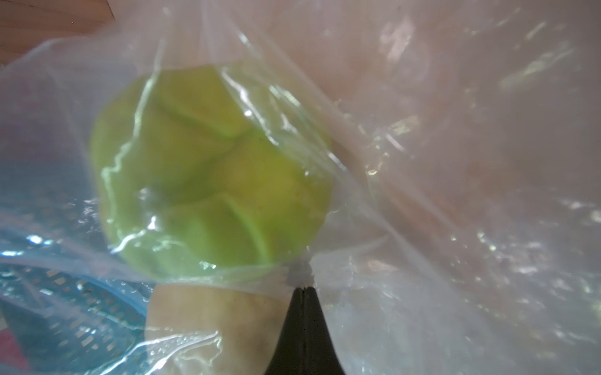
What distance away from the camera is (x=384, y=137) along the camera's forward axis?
0.08 metres

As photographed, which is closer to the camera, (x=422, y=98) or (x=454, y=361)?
(x=422, y=98)

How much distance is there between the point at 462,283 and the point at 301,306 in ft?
0.21

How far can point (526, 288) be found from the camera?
71mm

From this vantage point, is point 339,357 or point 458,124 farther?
point 339,357

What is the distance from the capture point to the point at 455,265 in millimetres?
81

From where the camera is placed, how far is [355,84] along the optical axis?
7.8cm

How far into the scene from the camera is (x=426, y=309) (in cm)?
9.2

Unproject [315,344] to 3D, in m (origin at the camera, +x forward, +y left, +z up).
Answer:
(0.065, -0.004, -0.047)

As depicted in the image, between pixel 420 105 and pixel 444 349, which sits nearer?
pixel 420 105

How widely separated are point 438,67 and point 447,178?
0.113 feet

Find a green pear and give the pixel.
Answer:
(208, 169)

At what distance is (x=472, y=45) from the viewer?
0.199ft

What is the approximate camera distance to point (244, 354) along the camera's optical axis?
3.28 inches

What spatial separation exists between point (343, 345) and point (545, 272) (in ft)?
0.29

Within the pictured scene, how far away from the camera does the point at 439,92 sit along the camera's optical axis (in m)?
0.07

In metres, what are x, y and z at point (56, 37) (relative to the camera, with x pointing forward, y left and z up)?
(0.128, 0.150, 0.082)
